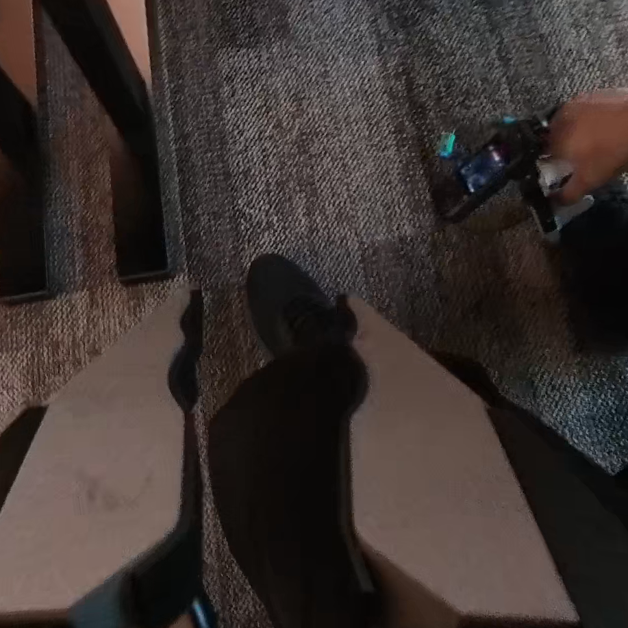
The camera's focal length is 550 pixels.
Looking at this photo, what's the depth of pixel (609,357) in inches?
approximately 29.8 inches
How far is pixel (536,515) from where the picture was taken in inches?
approximately 3.0 inches
So how far away from us is pixel (346,170) in this picture in inches?
approximately 32.9 inches
Less than 44 inches from the camera: is that where pixel (562,118) is? True or false?
true
